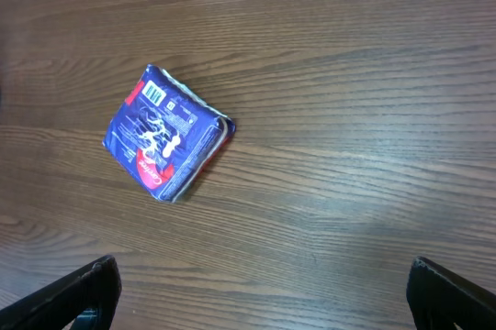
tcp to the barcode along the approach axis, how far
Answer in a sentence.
Along the tool axis, the barcode sits beyond the tool tip by 0.285 meters.
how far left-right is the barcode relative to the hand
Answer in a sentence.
The lateral move that lines the hand up with the barcode is 0.129 meters to the left.
